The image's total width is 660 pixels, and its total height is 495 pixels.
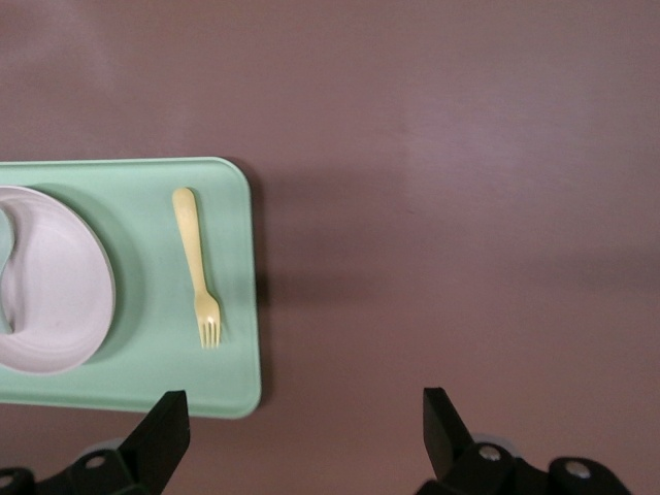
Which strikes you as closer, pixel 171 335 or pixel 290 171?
pixel 290 171

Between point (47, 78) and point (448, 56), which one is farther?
point (47, 78)

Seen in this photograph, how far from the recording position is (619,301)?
0.352 metres

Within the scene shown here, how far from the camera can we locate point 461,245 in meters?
0.360

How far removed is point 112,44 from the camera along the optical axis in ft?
1.192

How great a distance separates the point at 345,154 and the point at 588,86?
204mm

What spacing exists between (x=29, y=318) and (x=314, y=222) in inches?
13.14

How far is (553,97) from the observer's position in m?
0.326

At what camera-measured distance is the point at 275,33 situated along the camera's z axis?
13.51 inches

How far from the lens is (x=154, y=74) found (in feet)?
1.194

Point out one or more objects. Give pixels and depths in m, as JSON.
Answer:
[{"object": "plate", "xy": [52, 299], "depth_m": 0.422}]

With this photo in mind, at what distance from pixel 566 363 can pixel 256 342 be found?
11.66 inches

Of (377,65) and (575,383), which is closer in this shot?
(377,65)

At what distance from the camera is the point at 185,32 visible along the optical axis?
1.158 feet

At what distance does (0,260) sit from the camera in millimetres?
402

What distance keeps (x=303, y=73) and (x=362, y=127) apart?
0.227 feet

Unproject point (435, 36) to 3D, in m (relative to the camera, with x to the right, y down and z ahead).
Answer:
(0.085, -0.176, 0.328)

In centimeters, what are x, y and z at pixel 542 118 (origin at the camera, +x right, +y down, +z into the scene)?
(17.5, -10.9, 33.0)
